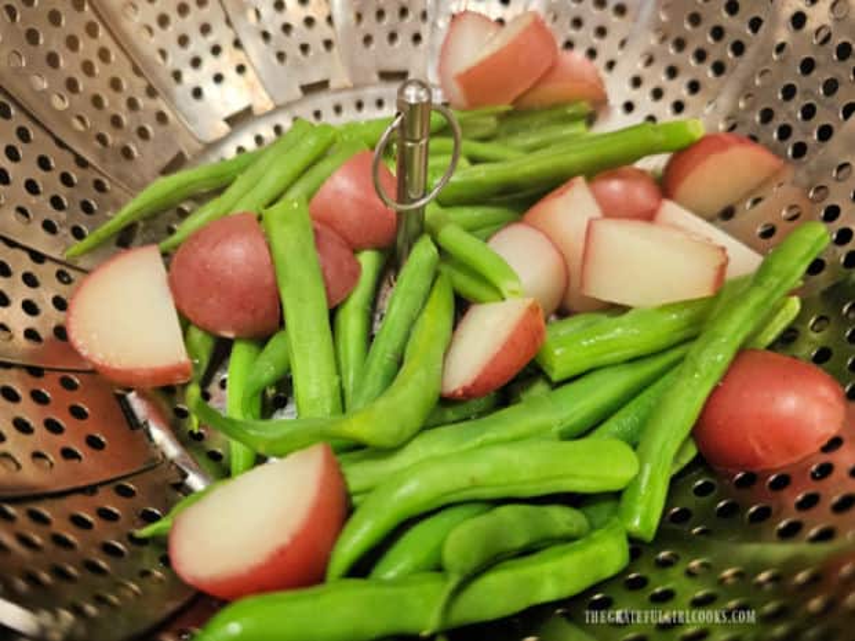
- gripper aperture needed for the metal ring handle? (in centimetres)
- 2.6cm
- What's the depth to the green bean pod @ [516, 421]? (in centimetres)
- 29.8cm
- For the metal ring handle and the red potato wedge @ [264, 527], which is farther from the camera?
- the metal ring handle
